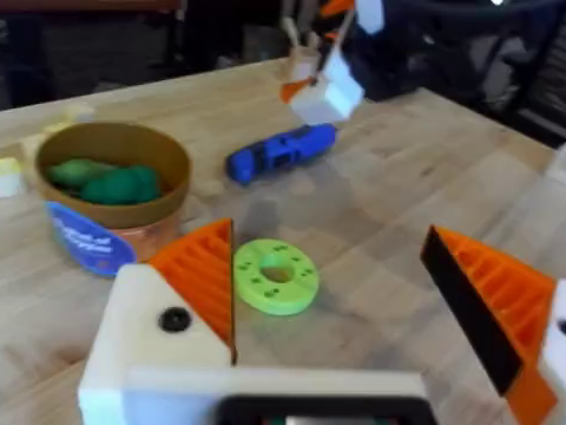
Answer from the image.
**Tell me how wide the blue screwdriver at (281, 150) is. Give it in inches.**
about 1.9 inches

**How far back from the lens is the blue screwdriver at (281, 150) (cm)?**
about 58.4 centimetres

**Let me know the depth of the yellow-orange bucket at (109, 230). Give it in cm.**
about 36.4 centimetres

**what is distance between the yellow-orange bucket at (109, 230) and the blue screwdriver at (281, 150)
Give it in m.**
about 0.298 metres

